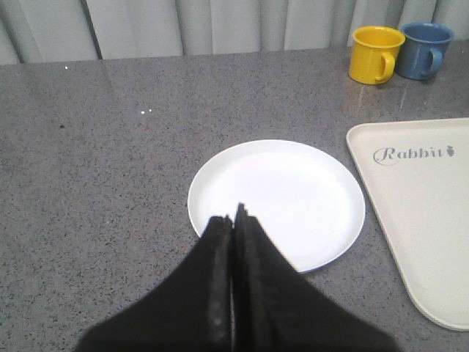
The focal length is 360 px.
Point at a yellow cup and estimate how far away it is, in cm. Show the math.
Position in the image: (377, 44)
Edges: (373, 84), (380, 25)
Size in pixels = √((380 - 373)² + (84 - 25)²) = 59 px
Real size ≈ 9.5 cm
Distance from the camera = focal length · real size / size in pixels = 360 · 9.5 / 59 = 58.0 cm
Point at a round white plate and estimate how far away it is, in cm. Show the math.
Position in the image: (302, 194)
Edges: (199, 170), (361, 229)
Size in pixels = √((361 - 199)² + (229 - 170)²) = 172 px
Real size ≈ 18.6 cm
Distance from the camera = focal length · real size / size in pixels = 360 · 18.6 / 172 = 38.9 cm
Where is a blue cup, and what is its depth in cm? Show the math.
Position in the image: (423, 48)
Edges: (420, 79), (429, 23)
Size in pixels = √((429 - 420)² + (79 - 23)²) = 57 px
Real size ≈ 9.2 cm
Distance from the camera = focal length · real size / size in pixels = 360 · 9.2 / 57 = 58.1 cm
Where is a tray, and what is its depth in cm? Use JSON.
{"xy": [412, 163], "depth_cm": 43.1}
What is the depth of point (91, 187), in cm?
43.2
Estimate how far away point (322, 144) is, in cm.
47.2
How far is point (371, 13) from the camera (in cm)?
63.7
